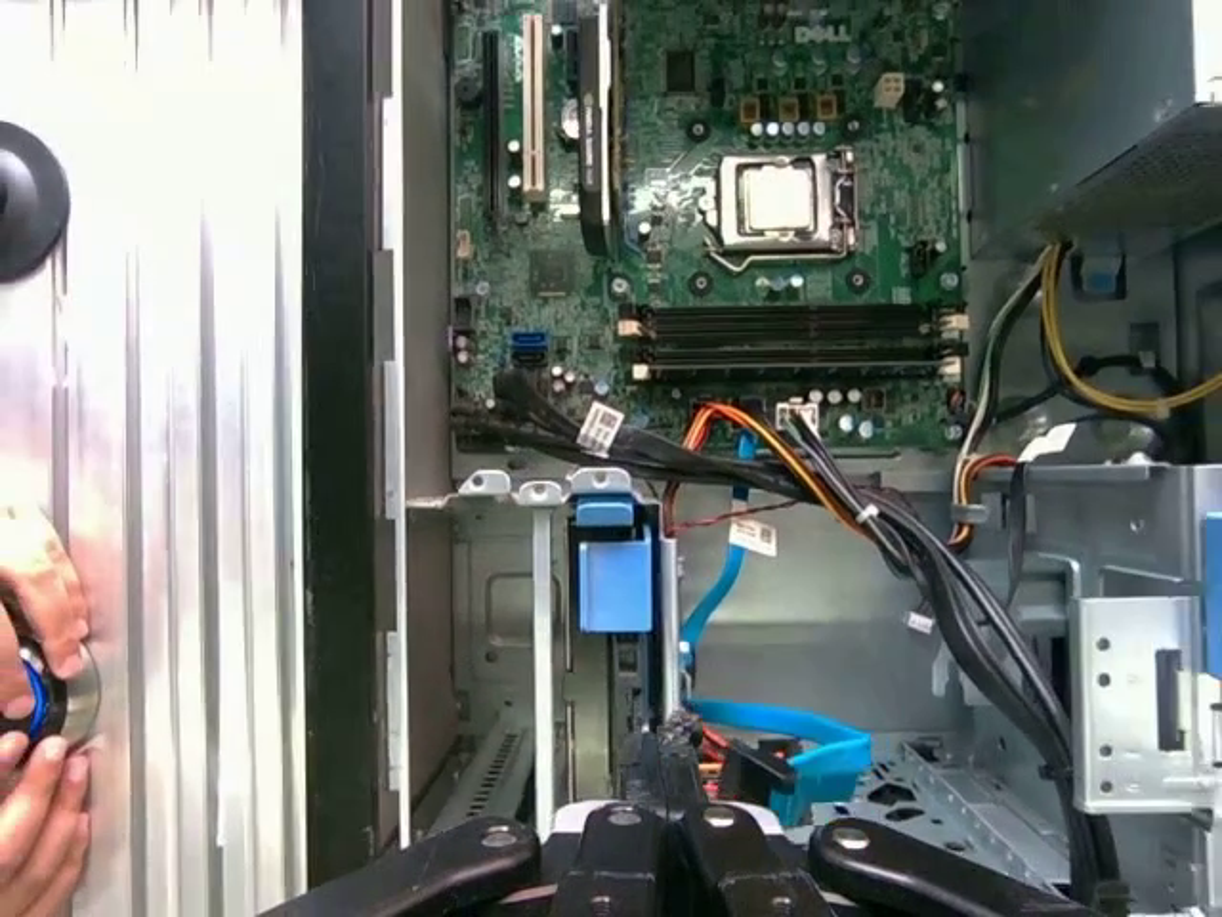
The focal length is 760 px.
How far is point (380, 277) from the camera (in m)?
0.212
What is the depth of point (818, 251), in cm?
35.7
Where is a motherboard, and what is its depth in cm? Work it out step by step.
Pixel: (707, 190)
Opposite edges: (453, 225), (959, 225)
Span in pixels = 959 - 453 = 506 px
Real span ≈ 24.3 cm
Distance from the camera = focal length · real span / span in pixels = 760 · 24.3 / 506 = 36.5 cm
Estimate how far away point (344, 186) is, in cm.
20.7
